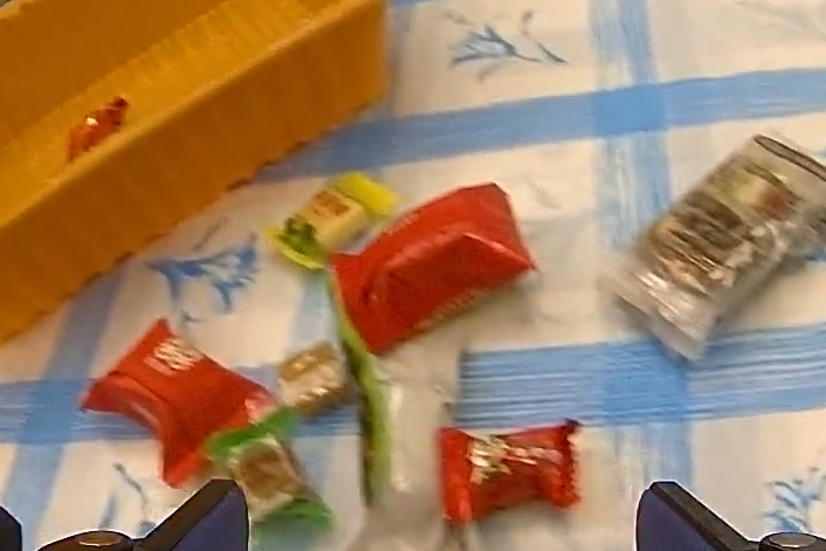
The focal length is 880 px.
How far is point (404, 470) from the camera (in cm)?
23.4
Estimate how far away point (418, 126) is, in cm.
35.8
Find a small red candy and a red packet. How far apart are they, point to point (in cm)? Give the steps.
Small red candy: at (162, 384), depth ~ 27.9 cm
Red packet: at (454, 252), depth ~ 27.0 cm
Gap in the image plane ~ 10.5 cm
Depth gap = 27.9 - 27.0 = 0.9 cm
Straight-line distance = sqrt(gap in the image plane**2 + depth gap**2) = sqrt(10.5**2 + 0.9**2) = 10.5 cm
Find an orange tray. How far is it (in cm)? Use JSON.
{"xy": [233, 14], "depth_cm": 46.3}
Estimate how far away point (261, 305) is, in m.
0.32
